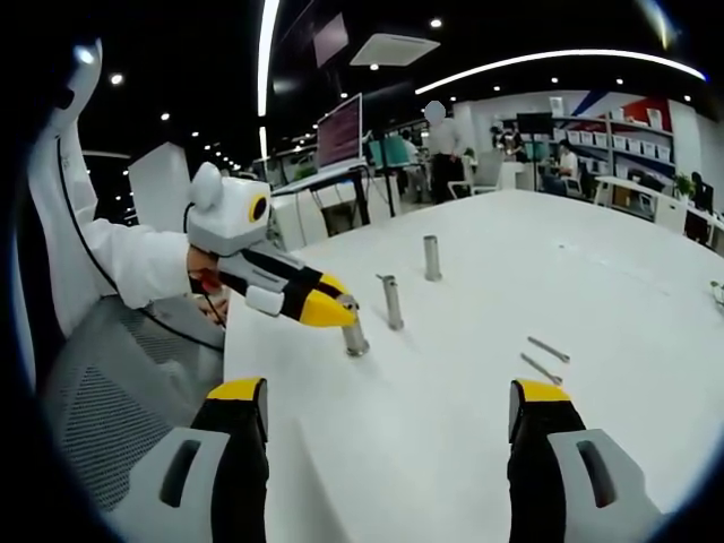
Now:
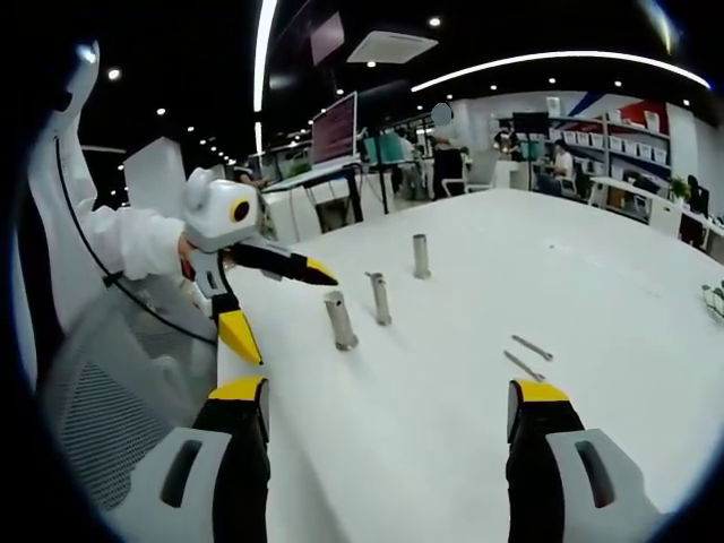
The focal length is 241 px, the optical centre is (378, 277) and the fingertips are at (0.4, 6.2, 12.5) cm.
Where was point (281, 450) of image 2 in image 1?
[284, 453]
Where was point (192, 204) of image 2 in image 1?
[204, 204]
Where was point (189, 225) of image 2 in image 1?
[200, 230]
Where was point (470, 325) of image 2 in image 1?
[483, 327]
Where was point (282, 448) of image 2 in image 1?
[285, 450]
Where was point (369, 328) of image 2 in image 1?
[380, 332]
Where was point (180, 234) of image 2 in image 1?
[188, 248]
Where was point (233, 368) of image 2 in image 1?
[238, 372]
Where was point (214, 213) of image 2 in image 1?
[230, 211]
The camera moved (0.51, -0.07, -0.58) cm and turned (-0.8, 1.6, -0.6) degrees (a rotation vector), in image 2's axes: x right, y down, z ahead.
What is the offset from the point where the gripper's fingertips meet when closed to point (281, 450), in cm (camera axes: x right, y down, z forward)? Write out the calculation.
In image 1: (284, 453)
Lens distortion: too large to triangulate
Estimated depth ~ 14.7 cm
Right of the camera ~ -8.0 cm
Down from the camera ~ 14.2 cm
Offset = (right, down, depth) - fingertips = (-8.0, 14.2, 14.7) - (0.4, 6.2, 12.5) = (-8.4, 8.0, 2.2) cm
Would the fingertips close on that exact spot? no
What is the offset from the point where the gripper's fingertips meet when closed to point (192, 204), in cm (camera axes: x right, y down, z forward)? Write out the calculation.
In image 1: (204, 204)
Lens distortion: too large to triangulate
Estimated depth ~ 17.2 cm
Right of the camera ~ -17.8 cm
Down from the camera ~ -7.0 cm
Offset = (right, down, depth) - fingertips = (-17.8, -7.0, 17.2) - (0.4, 6.2, 12.5) = (-18.2, -13.2, 4.7) cm
Would the fingertips close on that exact spot? no
